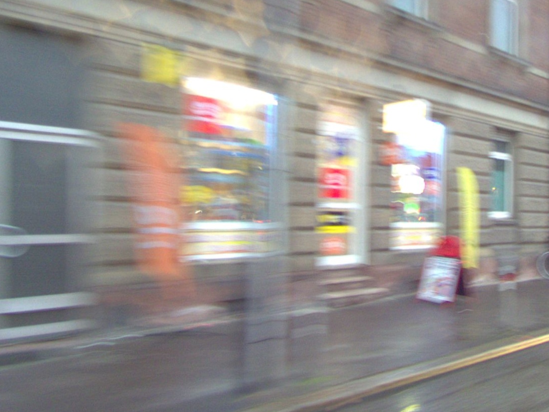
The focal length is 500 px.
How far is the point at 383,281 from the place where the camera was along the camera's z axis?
8357 millimetres

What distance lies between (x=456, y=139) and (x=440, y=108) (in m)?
0.69

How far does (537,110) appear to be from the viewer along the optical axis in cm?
1117

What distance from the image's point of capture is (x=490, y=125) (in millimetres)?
10076

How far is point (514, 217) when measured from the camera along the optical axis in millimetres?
10833

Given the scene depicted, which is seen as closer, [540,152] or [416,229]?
[416,229]

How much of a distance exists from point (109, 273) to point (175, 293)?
78 cm

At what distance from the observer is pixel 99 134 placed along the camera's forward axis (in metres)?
6.08

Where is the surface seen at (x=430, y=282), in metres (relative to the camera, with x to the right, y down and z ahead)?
(2.62, 1.24, 8.12)

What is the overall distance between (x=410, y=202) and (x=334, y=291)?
266cm

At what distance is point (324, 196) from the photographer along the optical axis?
26.8ft

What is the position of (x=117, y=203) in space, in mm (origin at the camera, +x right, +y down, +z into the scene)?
(-1798, -21, 6145)

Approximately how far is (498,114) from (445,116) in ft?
5.16

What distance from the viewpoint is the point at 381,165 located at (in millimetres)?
8394

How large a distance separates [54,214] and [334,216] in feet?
13.6

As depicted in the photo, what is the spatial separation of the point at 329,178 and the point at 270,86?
420cm

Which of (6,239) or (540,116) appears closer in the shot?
(6,239)

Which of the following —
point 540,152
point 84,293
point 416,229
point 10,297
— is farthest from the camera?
point 540,152

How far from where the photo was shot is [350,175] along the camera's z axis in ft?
27.9

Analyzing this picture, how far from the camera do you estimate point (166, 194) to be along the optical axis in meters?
5.89

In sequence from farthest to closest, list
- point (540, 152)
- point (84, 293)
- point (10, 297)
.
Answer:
point (540, 152) > point (84, 293) > point (10, 297)

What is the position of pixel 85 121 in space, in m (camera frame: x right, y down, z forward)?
(-2.17, -0.94, 6.22)

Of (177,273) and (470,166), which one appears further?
(470,166)
